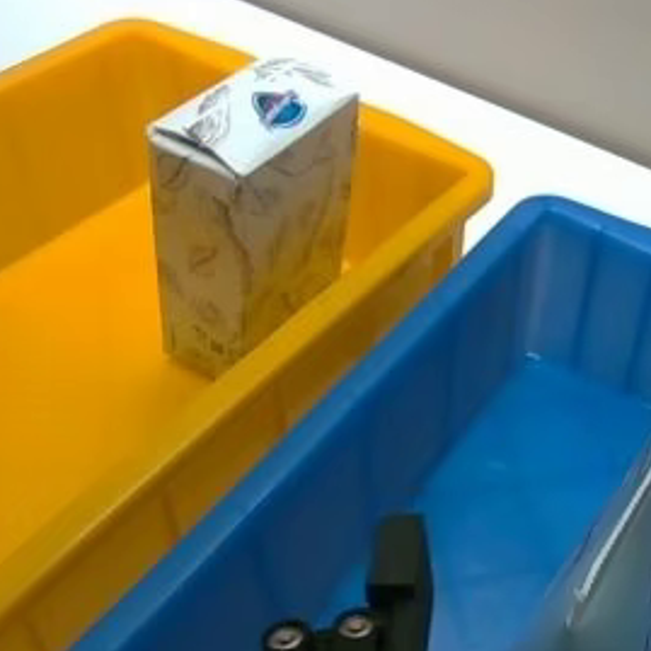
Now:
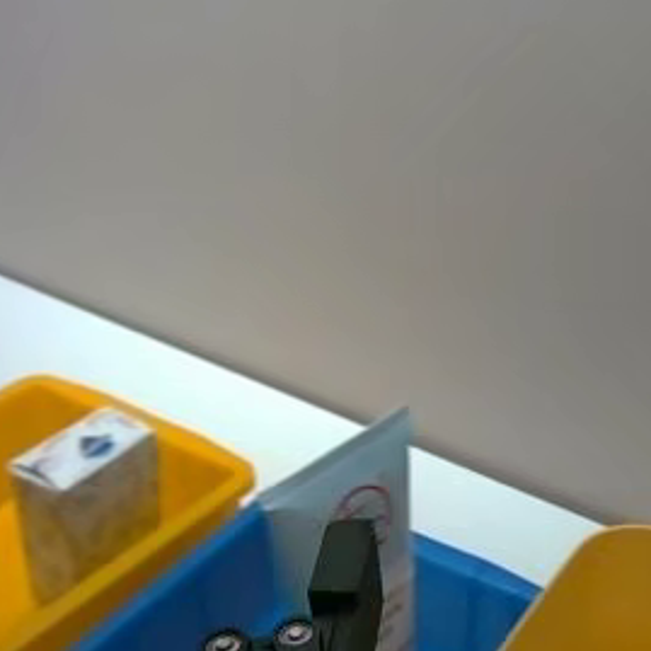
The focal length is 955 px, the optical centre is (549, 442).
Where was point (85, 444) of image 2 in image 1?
[262, 104]
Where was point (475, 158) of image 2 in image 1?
out of view
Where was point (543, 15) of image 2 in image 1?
out of view
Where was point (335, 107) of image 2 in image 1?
out of view
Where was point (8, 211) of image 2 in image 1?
out of view
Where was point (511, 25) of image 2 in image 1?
out of view
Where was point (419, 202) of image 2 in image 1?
out of view
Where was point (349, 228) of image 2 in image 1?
out of view
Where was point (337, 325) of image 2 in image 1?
out of view
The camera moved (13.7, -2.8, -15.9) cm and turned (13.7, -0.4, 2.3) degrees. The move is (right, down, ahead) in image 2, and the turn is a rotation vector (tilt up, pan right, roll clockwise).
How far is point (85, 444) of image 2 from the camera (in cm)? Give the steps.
Match in image 1: (262, 104)
Lens distortion: small
With the camera's turn undone = (262, 104) rotated by (-13.7, 0.4, -2.3) degrees = (276, 356)
Shift in x = 276 − 85 = 191 px
Pixels from centre = 276 − 549 = -273 px
Depth = (focal length × move right − pixels from centre × move ahead) ÷ shift = (955 × 13.7 − (-273) × (-15.9)) ÷ 191 = (13083.5 − 4340.7) ÷ 191 = 8742.8 ÷ 191 = 45.8 cm
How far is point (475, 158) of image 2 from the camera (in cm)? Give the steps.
Match in image 1: out of view, so can't triangulate
Depth by eye ≈ 49.5 cm
